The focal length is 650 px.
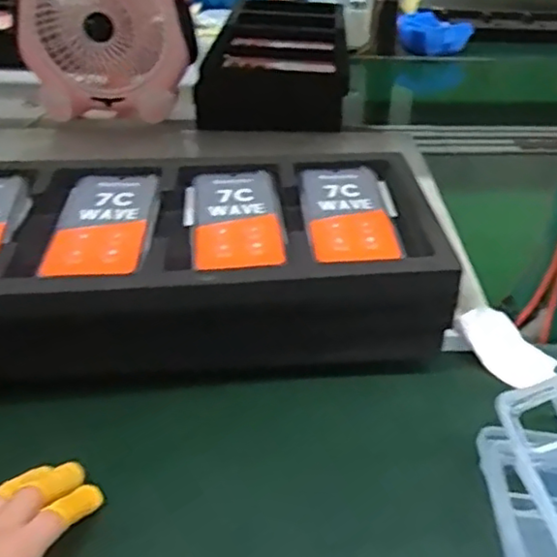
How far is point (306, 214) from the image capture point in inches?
23.51

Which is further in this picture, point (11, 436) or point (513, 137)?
point (513, 137)

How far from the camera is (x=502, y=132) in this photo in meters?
0.994

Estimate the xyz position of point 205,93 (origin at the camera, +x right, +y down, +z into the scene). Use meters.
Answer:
(-0.103, -0.265, 0.921)

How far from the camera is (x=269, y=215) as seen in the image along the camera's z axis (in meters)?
0.587

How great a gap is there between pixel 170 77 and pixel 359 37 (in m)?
0.554

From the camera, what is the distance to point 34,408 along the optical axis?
55.1 centimetres

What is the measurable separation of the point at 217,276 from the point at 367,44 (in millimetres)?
1018

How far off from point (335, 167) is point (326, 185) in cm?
3.6

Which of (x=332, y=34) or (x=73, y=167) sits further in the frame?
(x=332, y=34)

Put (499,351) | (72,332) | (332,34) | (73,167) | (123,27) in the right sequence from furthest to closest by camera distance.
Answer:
1. (332,34)
2. (123,27)
3. (73,167)
4. (499,351)
5. (72,332)

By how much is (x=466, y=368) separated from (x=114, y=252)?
31.9 cm

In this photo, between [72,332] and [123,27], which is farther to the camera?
[123,27]

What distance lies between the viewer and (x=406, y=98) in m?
1.450

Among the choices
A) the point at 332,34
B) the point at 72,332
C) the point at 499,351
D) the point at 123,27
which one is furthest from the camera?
the point at 332,34

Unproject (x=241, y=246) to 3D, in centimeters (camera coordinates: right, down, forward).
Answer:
(-3.0, -2.7, 54.9)

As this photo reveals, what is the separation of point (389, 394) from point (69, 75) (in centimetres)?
73.7

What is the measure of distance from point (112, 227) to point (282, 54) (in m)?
0.558

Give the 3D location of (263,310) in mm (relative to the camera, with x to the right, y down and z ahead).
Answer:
(-12, 25, 522)

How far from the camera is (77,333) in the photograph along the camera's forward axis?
1.711 ft

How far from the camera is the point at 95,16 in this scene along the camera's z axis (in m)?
0.889

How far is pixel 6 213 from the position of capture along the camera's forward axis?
59.6cm

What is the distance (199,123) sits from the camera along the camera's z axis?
94.1 centimetres
